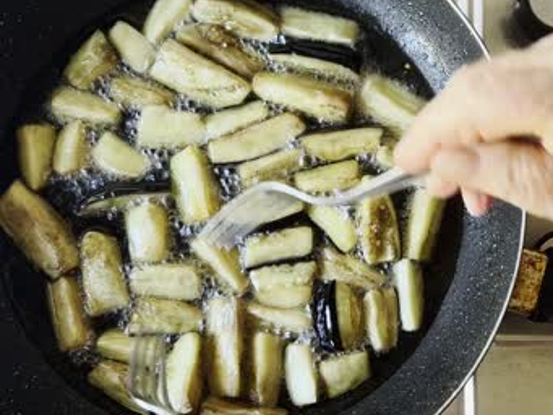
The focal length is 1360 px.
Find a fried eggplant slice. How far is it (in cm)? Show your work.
Location: (305, 96)
Endpoints: (253, 80), (351, 109)
Size in the image = sqrt((351 - 253)**2 + (109 - 80)**2) = 102 px
Actual size ~ 5.2 cm
Depth = focal length * actual size / size in the image = 1360 * 5.2 / 102 = 69.3 cm
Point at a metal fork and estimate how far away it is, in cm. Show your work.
Location: (289, 200)
Endpoints: (203, 227), (424, 175)
Size in the image = sqrt((424 - 203)**2 + (227 - 175)**2) = 227 px
Actual size ~ 11.3 cm
Depth = focal length * actual size / size in the image = 1360 * 11.3 / 227 = 67.7 cm
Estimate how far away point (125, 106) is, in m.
0.70
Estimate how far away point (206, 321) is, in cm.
68.4
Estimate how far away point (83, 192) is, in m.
0.69
